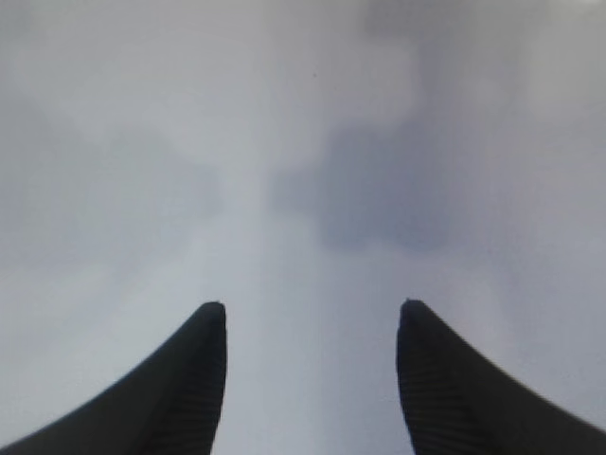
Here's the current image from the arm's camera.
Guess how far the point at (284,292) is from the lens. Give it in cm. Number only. 23
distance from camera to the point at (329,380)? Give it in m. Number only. 0.23
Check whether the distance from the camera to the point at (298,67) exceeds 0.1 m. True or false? True.
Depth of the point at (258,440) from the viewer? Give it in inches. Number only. 9
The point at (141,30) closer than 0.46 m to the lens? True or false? True.
